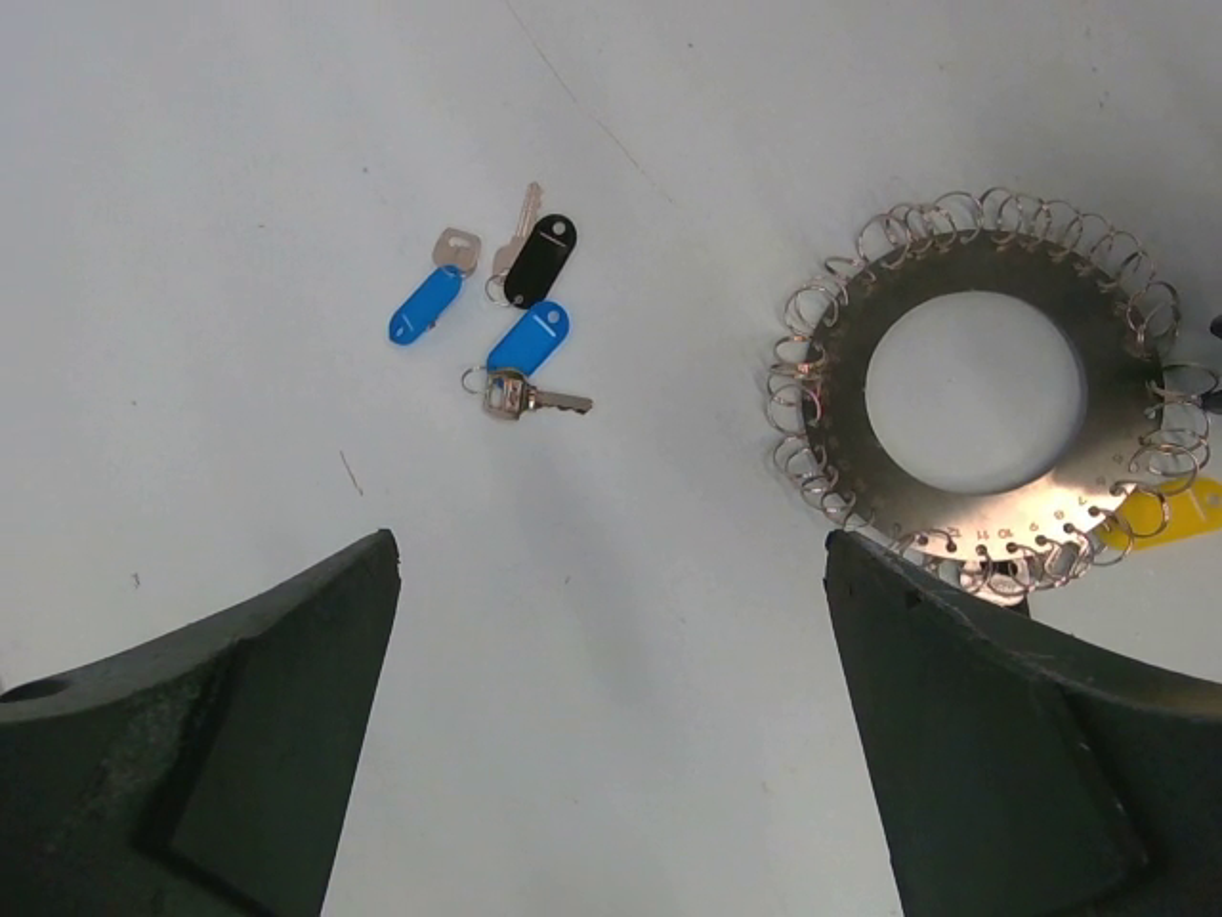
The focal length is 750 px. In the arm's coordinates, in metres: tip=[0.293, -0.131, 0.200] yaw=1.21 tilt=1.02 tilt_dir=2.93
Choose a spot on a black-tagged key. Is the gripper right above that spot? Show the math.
Black-tagged key: pixel (548, 247)
Going straight down, the gripper lands at: (710, 553)
Offset right in the image ≈ -0.073 m
Offset up in the image ≈ 0.145 m
Image right, in the arm's axes = (cos(yaw), sin(yaw)) = (cos(1.21), sin(1.21)) = (0.353, 0.936)
Image up, in the arm's axes = (-sin(yaw), cos(yaw)) = (-0.936, 0.353)
Move = offset right × image right + offset up × image up = -0.073 × (0.353, 0.936) + 0.145 × (-0.936, 0.353) = (-0.161, -0.017) m
Goal = tip + move = (0.293, -0.131) + (-0.161, -0.017) = (0.132, -0.148) m
Length of the move = √((-0.161)² + (-0.017)²) = 0.162 m
Lined up (within 0.02 m)? 0.162 ≥ 0.02, so no
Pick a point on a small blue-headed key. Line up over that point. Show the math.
Small blue-headed key: pixel (455, 253)
Going straight down, the gripper lands at: (710, 553)
Offset right in the image ≈ -0.122 m
Offset up in the image ≈ 0.147 m
Image right, in the arm's axes = (cos(yaw), sin(yaw)) = (cos(1.21), sin(1.21)) = (0.353, 0.936)
Image up, in the arm's axes = (-sin(yaw), cos(yaw)) = (-0.936, 0.353)
Move = offset right × image right + offset up × image up = -0.122 × (0.353, 0.936) + 0.147 × (-0.936, 0.353) = (-0.181, -0.062) m
Goal = tip + move = (0.293, -0.131) + (-0.181, -0.062) = (0.112, -0.193) m
Length of the move = √((-0.181)² + (-0.062)²) = 0.191 m
Lined up before the move (within 0.02 m)? 0.191 ≥ 0.02, so no
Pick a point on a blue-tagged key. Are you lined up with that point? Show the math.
Blue-tagged key: pixel (541, 329)
Going straight down, the gripper lands at: (710, 553)
Offset right in the image ≈ -0.077 m
Offset up in the image ≈ 0.105 m
Image right, in the arm's axes = (cos(yaw), sin(yaw)) = (cos(1.21), sin(1.21)) = (0.353, 0.936)
Image up, in the arm's axes = (-sin(yaw), cos(yaw)) = (-0.936, 0.353)
Move = offset right × image right + offset up × image up = -0.077 × (0.353, 0.936) + 0.105 × (-0.936, 0.353) = (-0.125, -0.035) m
Goal = tip + move = (0.293, -0.131) + (-0.125, -0.035) = (0.168, -0.166) m
Length of the move = √((-0.125)² + (-0.035)²) = 0.130 m
Lined up (within 0.02 m)? 0.130 ≥ 0.02, so no
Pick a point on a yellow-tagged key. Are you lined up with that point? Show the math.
Yellow-tagged key: pixel (1194, 507)
Going straight down, the gripper lands at: (710, 553)
Offset right in the image ≈ 0.189 m
Offset up in the image ≈ 0.017 m
Image right, in the arm's axes = (cos(yaw), sin(yaw)) = (cos(1.21), sin(1.21)) = (0.353, 0.936)
Image up, in the arm's axes = (-sin(yaw), cos(yaw)) = (-0.936, 0.353)
Move = offset right × image right + offset up × image up = 0.189 × (0.353, 0.936) + 0.017 × (-0.936, 0.353) = (0.051, 0.183) m
Goal = tip + move = (0.293, -0.131) + (0.051, 0.183) = (0.344, 0.052) m
Length of the move = √(0.051² + 0.183²) = 0.190 m
Lined up (within 0.02 m)? 0.190 ≥ 0.02, so no
